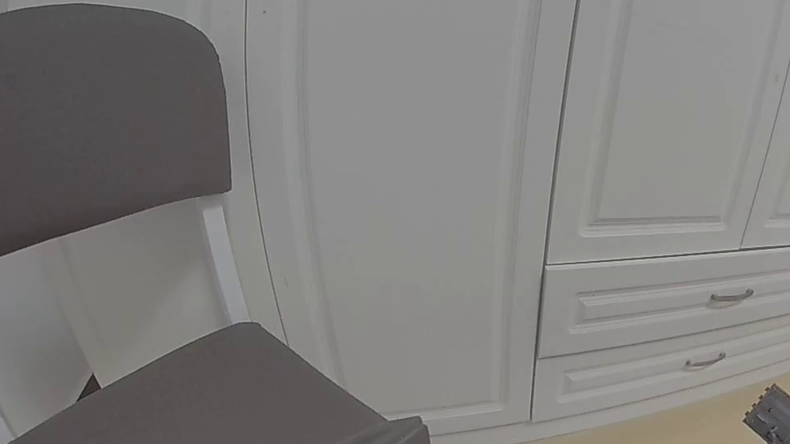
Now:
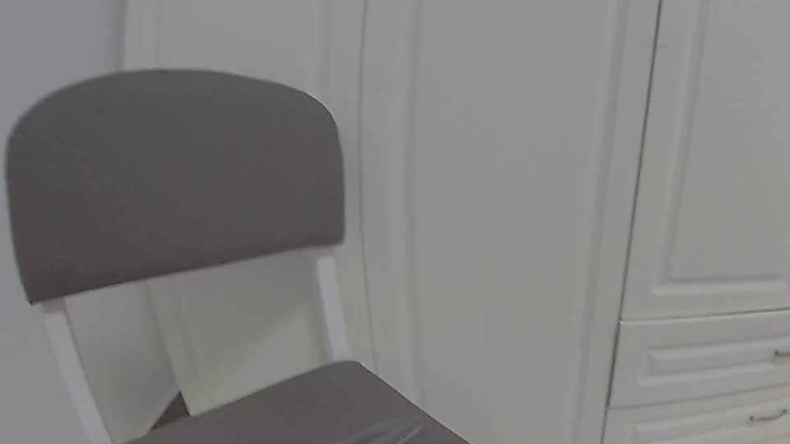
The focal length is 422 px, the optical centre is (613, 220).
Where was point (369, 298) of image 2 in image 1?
[268, 250]
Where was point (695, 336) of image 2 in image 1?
[627, 281]
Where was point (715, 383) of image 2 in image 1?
[649, 329]
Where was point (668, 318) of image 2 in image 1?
[597, 262]
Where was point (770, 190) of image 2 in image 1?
[708, 126]
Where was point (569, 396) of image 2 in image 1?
[494, 347]
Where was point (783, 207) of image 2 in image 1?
[722, 145]
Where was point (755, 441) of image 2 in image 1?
[691, 386]
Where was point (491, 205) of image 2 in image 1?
[396, 140]
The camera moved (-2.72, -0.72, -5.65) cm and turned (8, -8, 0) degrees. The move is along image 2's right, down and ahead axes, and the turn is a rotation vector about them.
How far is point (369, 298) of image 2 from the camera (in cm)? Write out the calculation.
Same point in image 1: (268, 250)
Lens distortion: too large to triangulate
Depth ≈ 57.2 cm
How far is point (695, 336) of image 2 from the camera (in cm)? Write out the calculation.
Same point in image 1: (627, 281)
Lens distortion: small
Corrected for the turn = (627, 281) rotated by (-8, 8, 0) degrees = (688, 344)
Parallax in y = 344 − 336 = 8 px, too small to triangulate
Depth ≈ 74.8 cm
